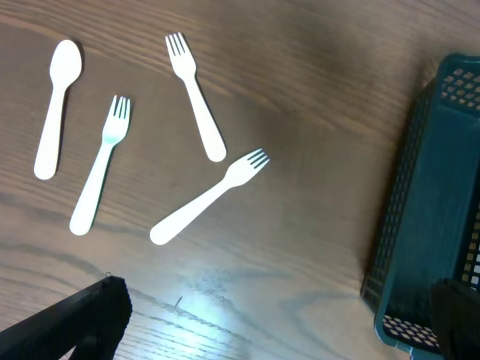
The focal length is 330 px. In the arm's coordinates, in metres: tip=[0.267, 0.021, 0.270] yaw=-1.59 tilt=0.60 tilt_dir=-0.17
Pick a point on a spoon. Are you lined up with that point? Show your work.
Spoon: at (66, 65)
Where the gripper would land, going straight down: (250, 244)
Offset right in the image ≈ -0.218 m
Offset up in the image ≈ 0.203 m
Image right, in the arm's axes = (cos(yaw), sin(yaw)) = (cos(-1.59), sin(-1.59)) = (-0.019, -1.000)
Image up, in the arm's axes = (-sin(yaw), cos(yaw)) = (1.000, -0.019)
Move = offset right * image right + offset up * image up = -0.218 * (-0.019, -1.000) + 0.203 * (1.000, -0.019) = (0.207, 0.214) m
Goal = tip + move = (0.267, 0.021) + (0.207, 0.214) = (0.474, 0.235) m
Distance to move = sqrt(0.207^2 + 0.214^2) = 0.298 m
Lined up (within 0.02 m)? 0.298 >= 0.02, so no
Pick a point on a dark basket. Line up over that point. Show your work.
Dark basket: at (455, 233)
Where the gripper would land, going straight down: (250, 244)
Offset right in the image ≈ 0.249 m
Offset up in the image ≈ 0.013 m
Image right, in the arm's axes = (cos(yaw), sin(yaw)) = (cos(-1.59), sin(-1.59)) = (-0.019, -1.000)
Image up, in the arm's axes = (-sin(yaw), cos(yaw)) = (1.000, -0.019)
Move = offset right * image right + offset up * image up = 0.249 * (-0.019, -1.000) + 0.013 * (1.000, -0.019) = (0.008, -0.249) m
Goal = tip + move = (0.267, 0.021) + (0.008, -0.249) = (0.275, -0.228) m
Distance to move = sqrt(0.008^2 + (-0.249)^2) = 0.249 m
Lined up before moving (within 0.02 m)? 0.249 >= 0.02, so no
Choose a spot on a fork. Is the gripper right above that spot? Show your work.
Fork: at (250, 164)
Where the gripper would land, going straight down: (250, 244)
Offset right in the image ≈ -0.002 m
Offset up in the image ≈ 0.092 m
Image right, in the arm's axes = (cos(yaw), sin(yaw)) = (cos(-1.59), sin(-1.59)) = (-0.019, -1.000)
Image up, in the arm's axes = (-sin(yaw), cos(yaw)) = (1.000, -0.019)
Move = offset right * image right + offset up * image up = -0.002 * (-0.019, -1.000) + 0.092 * (1.000, -0.019) = (0.092, 0.000) m
Goal = tip + move = (0.267, 0.021) + (0.092, 0.000) = (0.359, 0.021) m
Distance to move = sqrt(0.092^2 + 0.000^2) = 0.092 m
Lined up (within 0.02 m)? 0.092 >= 0.02, so no
